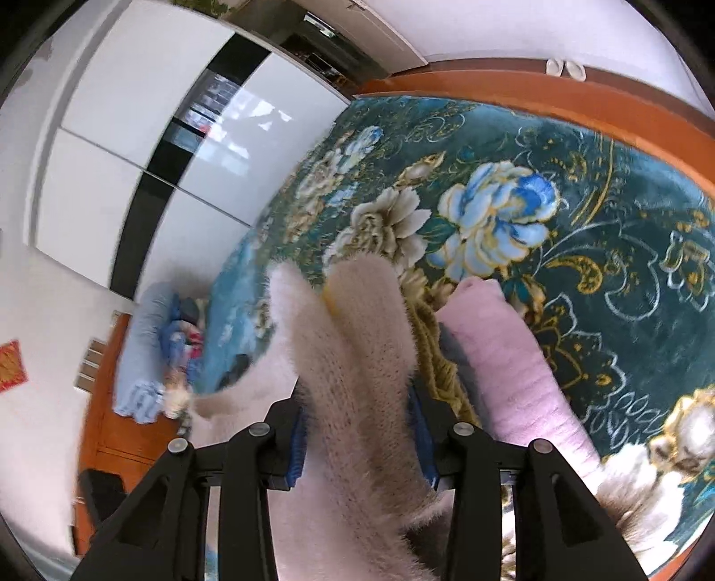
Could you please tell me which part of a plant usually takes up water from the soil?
The roots usually take up water from the soil.
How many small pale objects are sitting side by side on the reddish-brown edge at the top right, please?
Two objects
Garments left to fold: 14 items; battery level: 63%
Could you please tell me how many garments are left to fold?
There are 14 items left to fold.
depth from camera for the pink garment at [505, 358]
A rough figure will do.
20 centimetres
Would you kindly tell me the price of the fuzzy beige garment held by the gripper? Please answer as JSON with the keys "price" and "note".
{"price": null, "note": "The price can't be told from the photo."}
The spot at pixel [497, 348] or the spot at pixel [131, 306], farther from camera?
The spot at pixel [131, 306]
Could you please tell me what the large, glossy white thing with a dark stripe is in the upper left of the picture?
It looks like a wardrobe or cabinet with glossy white panels.
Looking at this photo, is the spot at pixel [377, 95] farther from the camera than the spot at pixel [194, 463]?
Yes
